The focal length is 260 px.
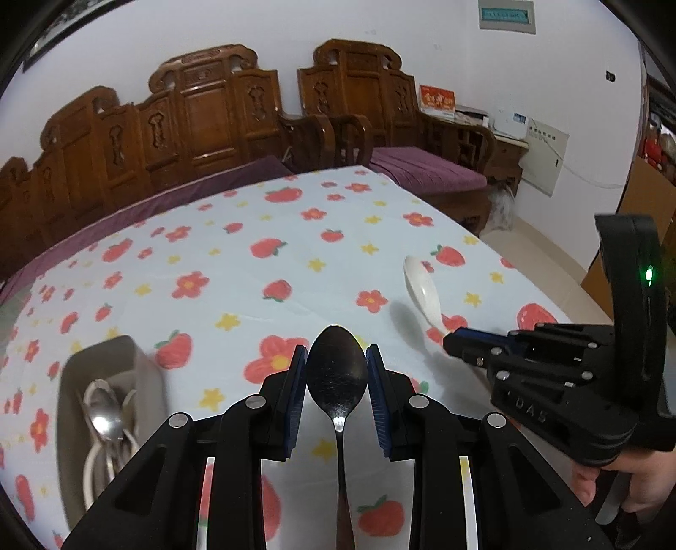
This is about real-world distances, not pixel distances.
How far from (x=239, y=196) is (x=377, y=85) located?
3.782 feet

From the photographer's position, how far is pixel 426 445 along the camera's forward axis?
0.191ft

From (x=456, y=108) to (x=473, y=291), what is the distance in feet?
5.325

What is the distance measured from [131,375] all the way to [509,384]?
0.331 metres

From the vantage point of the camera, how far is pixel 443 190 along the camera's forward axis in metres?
0.869

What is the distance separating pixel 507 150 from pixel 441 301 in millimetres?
1429

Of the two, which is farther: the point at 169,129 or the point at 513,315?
the point at 169,129

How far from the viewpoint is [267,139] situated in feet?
3.404

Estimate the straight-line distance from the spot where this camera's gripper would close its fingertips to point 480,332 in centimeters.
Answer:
11.2

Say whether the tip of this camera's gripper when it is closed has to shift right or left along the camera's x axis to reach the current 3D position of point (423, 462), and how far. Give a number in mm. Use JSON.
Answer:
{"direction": "right", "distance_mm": 22}

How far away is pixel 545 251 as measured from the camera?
1.269m

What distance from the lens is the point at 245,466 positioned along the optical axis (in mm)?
50

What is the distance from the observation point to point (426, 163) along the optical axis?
39.07 inches

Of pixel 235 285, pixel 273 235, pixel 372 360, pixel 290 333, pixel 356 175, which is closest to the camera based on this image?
pixel 372 360

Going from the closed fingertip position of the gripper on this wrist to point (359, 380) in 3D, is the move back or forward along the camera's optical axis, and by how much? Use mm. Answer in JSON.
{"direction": "back", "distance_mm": 19}

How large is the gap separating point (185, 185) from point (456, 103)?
1.681 meters

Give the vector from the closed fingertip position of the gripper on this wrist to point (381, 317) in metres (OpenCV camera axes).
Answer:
(0.048, -0.002, 0.148)

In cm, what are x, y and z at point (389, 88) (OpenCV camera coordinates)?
(28.9, -111.1, 111.4)

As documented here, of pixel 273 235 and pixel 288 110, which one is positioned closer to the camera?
pixel 273 235

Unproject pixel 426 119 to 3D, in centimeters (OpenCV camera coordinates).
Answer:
(50.6, -94.9, 118.5)

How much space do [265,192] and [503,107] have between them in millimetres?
1678

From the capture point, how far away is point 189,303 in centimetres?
29.2

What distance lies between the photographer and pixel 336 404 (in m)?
0.104

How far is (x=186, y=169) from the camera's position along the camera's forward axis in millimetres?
940

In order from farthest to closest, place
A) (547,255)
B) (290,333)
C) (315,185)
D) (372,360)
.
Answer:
(547,255) → (315,185) → (290,333) → (372,360)

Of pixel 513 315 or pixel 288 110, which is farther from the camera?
pixel 288 110

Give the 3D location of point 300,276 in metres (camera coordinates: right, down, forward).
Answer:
(-0.047, -0.015, 0.327)
